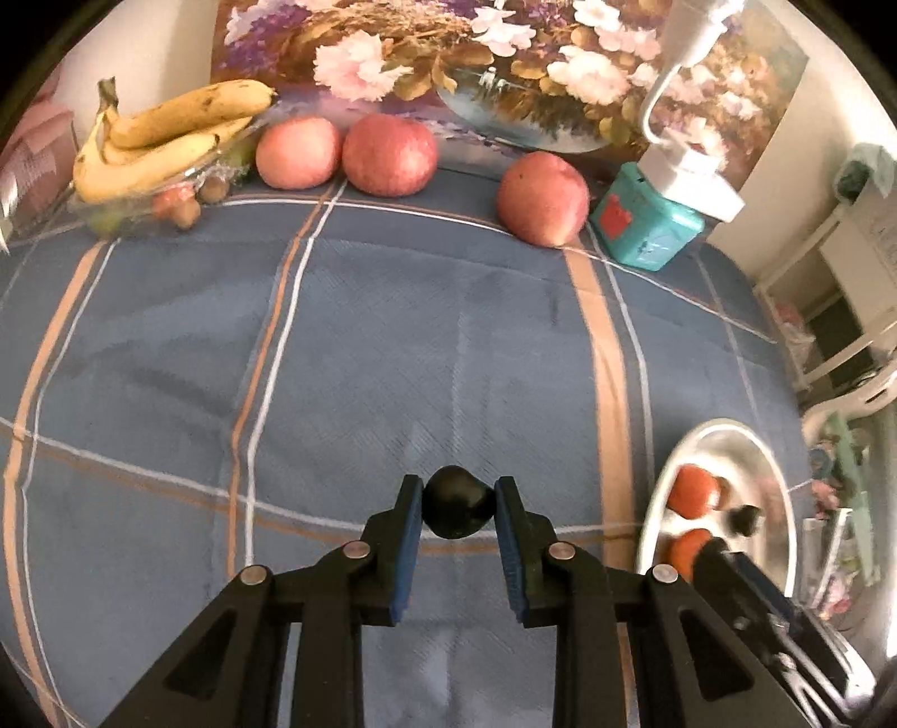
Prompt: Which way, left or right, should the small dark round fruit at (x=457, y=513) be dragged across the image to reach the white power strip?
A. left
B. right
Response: B

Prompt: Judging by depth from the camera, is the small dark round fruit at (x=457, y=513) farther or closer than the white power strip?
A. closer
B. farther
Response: A

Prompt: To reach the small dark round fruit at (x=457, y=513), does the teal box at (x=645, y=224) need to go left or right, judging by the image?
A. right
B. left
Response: B

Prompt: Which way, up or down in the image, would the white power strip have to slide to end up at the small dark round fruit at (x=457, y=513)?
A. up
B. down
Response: B

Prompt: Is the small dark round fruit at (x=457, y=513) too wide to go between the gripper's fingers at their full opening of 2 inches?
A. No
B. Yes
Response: A

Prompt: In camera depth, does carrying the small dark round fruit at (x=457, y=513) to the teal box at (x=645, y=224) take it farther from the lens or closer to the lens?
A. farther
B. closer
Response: A

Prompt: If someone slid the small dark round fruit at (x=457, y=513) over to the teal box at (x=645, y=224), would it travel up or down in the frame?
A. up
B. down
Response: A

